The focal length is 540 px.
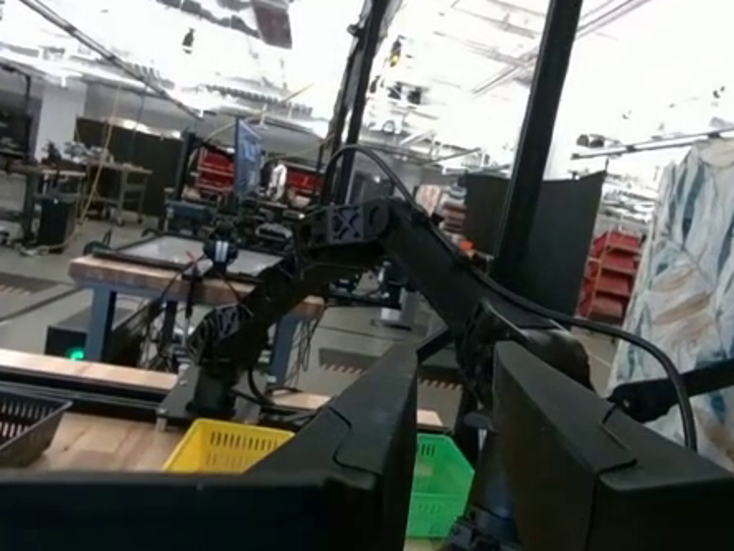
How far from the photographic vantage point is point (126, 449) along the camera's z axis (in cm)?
64.2

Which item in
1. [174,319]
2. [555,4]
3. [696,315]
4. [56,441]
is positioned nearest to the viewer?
[56,441]

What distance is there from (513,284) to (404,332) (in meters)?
4.378

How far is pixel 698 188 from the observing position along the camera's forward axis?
2110 mm

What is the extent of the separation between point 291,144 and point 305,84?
577 mm

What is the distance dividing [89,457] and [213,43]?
17.118 feet

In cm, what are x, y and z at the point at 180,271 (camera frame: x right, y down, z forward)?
(-59.2, -1.3, 176.1)

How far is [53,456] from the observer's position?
1.972 ft

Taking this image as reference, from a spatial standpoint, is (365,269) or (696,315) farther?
(696,315)

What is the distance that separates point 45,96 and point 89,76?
443 mm

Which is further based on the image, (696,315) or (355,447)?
(696,315)

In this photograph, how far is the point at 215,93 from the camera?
5.242m

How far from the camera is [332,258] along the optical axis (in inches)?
20.88

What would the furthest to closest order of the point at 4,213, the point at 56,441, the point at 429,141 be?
the point at 4,213
the point at 429,141
the point at 56,441

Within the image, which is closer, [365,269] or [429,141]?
[365,269]

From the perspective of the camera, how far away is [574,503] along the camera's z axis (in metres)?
0.062

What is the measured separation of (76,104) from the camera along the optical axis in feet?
17.315

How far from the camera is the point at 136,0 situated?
5.055 m

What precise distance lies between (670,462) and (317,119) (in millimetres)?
5394

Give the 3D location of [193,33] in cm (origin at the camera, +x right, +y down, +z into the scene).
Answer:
(-160.6, -225.8, 510.6)

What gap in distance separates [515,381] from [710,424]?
2299 mm

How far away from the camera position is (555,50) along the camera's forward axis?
2.253 ft

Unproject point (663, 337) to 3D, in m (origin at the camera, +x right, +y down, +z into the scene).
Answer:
(1.272, 0.265, 2.179)
